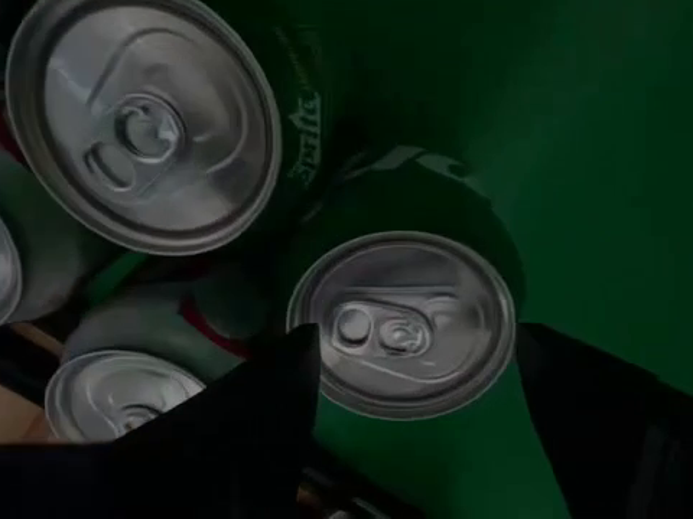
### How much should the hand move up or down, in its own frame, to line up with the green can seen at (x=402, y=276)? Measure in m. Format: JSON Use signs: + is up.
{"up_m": 0.016}

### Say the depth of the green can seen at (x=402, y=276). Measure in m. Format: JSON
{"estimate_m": 0.107}

